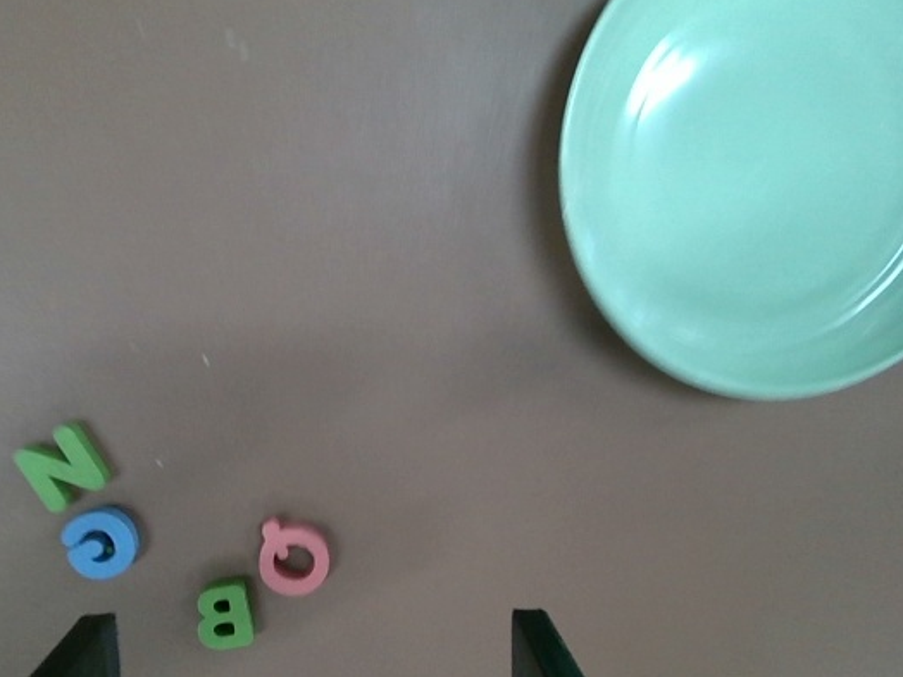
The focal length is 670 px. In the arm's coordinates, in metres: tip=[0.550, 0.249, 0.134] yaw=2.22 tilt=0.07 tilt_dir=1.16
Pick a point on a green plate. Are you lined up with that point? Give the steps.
Green plate: at (736, 123)
Going straight down, the gripper lands at: (321, 458)
Offset right in the image ≈ 0.177 m
Offset up in the image ≈ 0.144 m
Image right, in the arm's axes = (cos(yaw), sin(yaw)) = (cos(2.22), sin(2.22)) = (-0.605, 0.797)
Image up, in the arm's axes = (-sin(yaw), cos(yaw)) = (-0.797, -0.605)
Move = offset right × image right + offset up × image up = 0.177 × (-0.605, 0.797) + 0.144 × (-0.797, -0.605) = (-0.222, 0.054) m
Goal = tip + move = (0.550, 0.249) + (-0.222, 0.054) = (0.328, 0.303) m
Length of the move = √((-0.222)² + 0.054²) = 0.228 m
Lined up (within 0.02 m)? 0.228 ≥ 0.02, so no
